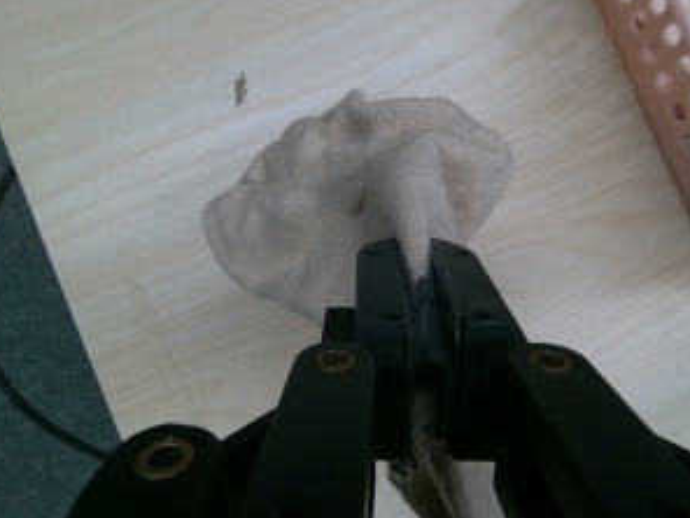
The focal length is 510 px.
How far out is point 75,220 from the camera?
0.791ft

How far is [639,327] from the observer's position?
0.235m

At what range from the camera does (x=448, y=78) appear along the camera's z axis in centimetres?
24.6

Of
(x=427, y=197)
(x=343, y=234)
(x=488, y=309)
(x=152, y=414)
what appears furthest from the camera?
(x=152, y=414)

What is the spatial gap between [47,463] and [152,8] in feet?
2.831

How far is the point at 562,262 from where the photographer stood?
23.8 cm

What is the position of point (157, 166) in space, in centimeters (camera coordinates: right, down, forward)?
(-8.9, -4.4, 24.3)

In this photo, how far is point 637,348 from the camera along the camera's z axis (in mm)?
235

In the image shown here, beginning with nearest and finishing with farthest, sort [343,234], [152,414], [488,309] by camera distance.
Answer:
[488,309]
[343,234]
[152,414]

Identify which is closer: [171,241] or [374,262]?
[374,262]

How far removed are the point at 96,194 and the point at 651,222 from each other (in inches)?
10.47

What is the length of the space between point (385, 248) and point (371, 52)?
171mm

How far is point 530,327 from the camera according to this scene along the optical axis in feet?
0.775

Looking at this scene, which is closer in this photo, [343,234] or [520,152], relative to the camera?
[343,234]

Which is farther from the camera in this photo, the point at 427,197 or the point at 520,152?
the point at 520,152

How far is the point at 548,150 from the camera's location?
242 mm

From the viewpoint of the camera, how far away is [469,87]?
245 mm

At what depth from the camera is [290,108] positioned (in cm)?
24.5

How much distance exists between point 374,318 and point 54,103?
9.21 inches

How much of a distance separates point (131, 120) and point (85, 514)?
0.746 feet

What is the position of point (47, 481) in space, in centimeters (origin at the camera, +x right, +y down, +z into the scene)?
(-49.2, 36.9, 85.8)

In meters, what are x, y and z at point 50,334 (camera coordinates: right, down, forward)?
(-0.495, 0.128, 0.872)

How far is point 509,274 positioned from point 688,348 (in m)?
0.094
